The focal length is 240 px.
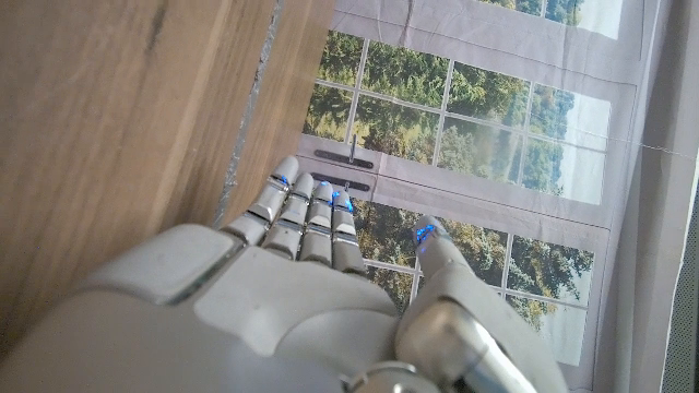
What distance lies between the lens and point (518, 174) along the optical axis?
21.45 inches

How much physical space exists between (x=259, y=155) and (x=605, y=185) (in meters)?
0.74

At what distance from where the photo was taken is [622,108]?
0.57m

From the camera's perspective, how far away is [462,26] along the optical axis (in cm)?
56.0

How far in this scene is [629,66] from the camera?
58.0 cm

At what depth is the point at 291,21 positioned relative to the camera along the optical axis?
0.963 feet

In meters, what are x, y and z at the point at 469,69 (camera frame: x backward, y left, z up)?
(-0.553, -0.261, 0.285)

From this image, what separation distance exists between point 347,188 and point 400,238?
0.15 meters

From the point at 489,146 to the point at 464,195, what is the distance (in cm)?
11.9

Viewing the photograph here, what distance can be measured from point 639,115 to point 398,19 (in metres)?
0.60

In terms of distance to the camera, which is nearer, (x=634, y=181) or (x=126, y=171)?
(x=126, y=171)

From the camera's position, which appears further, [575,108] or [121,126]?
[575,108]

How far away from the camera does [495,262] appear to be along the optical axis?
0.53m

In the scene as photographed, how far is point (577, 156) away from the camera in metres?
0.56

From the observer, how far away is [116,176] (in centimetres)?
11.7

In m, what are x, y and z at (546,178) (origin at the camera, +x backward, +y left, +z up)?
(-0.550, -0.434, 0.056)

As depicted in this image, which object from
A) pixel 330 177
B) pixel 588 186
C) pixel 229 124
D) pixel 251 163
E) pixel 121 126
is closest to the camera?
pixel 121 126

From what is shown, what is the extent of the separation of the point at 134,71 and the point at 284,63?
0.728ft

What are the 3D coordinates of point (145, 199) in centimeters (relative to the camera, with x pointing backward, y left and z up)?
(-13.8, 11.8, 0.3)

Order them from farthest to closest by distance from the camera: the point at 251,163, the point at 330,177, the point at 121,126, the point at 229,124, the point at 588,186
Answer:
the point at 588,186 → the point at 330,177 → the point at 251,163 → the point at 229,124 → the point at 121,126

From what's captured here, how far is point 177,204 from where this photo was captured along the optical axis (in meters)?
0.17

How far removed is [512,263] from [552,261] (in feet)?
0.30
